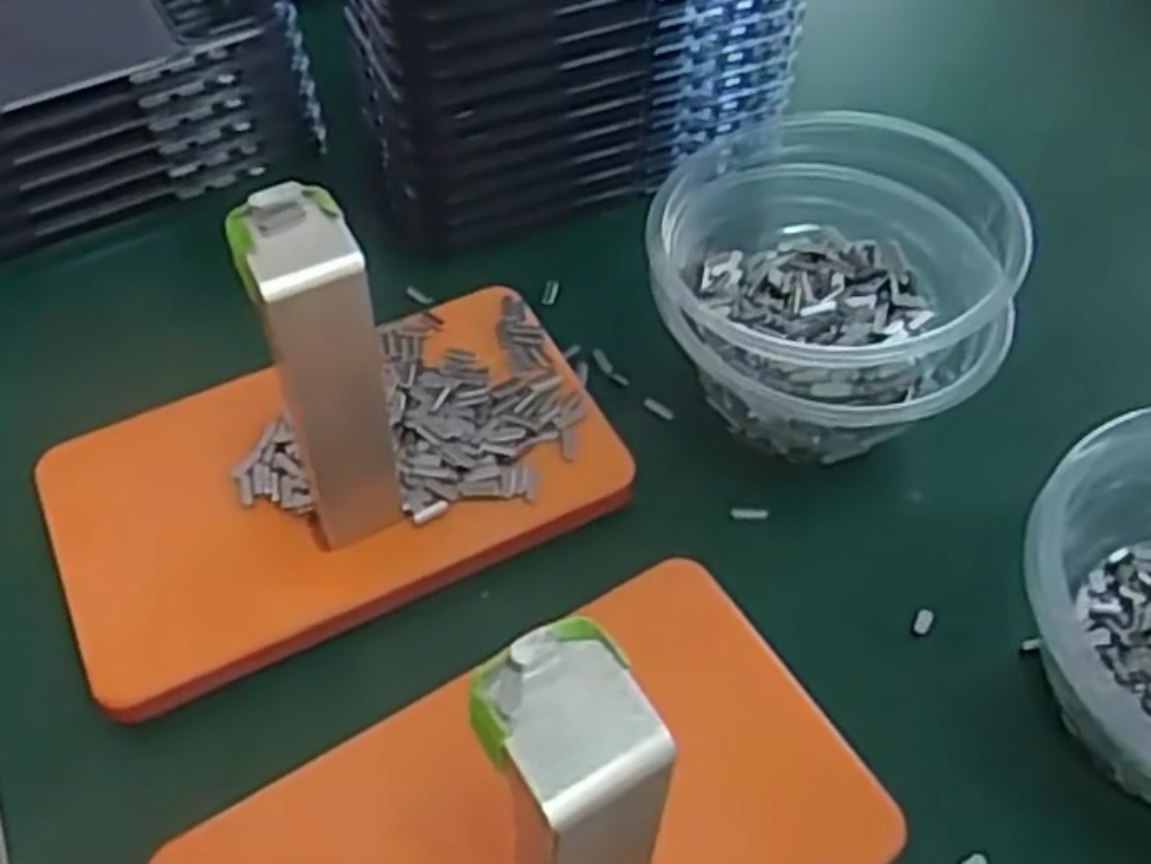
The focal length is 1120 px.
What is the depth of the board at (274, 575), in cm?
31.8
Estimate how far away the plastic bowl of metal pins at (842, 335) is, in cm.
37.3
